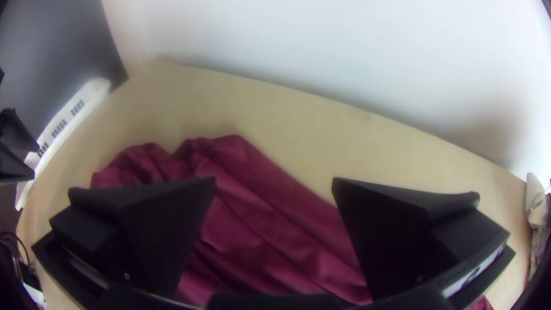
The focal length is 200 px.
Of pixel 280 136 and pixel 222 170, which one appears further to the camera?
pixel 280 136

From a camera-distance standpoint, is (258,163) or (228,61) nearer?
(258,163)

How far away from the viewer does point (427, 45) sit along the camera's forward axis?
0.256 m

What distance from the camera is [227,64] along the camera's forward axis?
0.536 metres

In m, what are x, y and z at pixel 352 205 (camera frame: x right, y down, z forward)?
(0.037, 0.035, 0.085)

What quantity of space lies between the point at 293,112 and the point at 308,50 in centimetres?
17.9

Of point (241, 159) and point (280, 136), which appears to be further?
point (280, 136)

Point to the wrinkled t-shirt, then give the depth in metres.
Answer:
(259, 229), 0.163 metres

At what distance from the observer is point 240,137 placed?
24.8 cm

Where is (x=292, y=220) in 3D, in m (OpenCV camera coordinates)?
(0.016, 0.086, 0.177)

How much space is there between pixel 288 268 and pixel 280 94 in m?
0.267

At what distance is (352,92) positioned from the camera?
41.2cm

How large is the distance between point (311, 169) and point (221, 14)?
1.416 feet

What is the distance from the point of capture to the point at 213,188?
4.05 inches

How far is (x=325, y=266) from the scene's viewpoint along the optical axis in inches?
5.33

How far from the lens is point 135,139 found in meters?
0.280

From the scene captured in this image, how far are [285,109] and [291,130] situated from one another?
0.045 m

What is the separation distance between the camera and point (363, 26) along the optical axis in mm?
303
